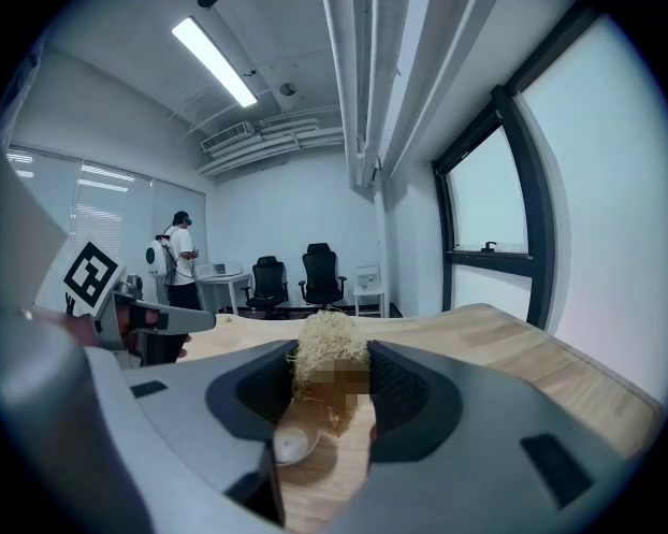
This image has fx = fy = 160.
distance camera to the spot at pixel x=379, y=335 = 0.504 meters.
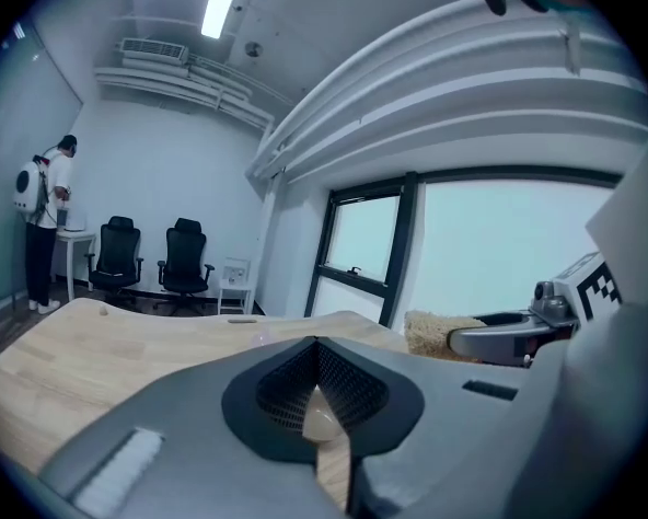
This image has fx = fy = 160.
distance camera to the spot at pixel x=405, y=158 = 0.942 meters.
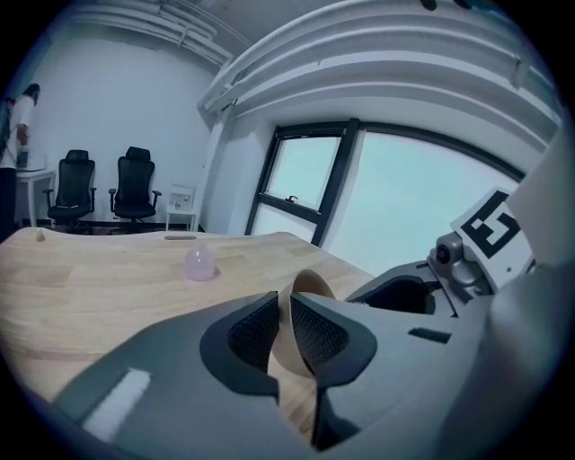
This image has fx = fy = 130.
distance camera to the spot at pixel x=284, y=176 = 1.460 meters.
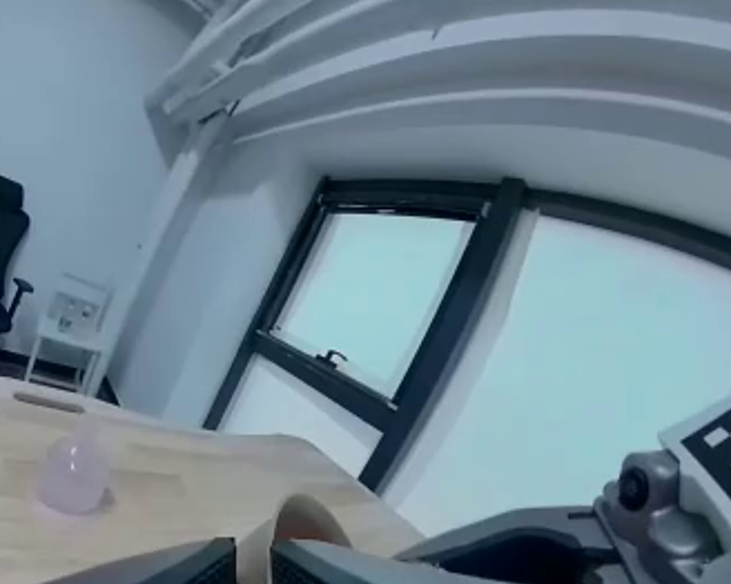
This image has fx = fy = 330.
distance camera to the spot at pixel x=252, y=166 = 1.752 meters.
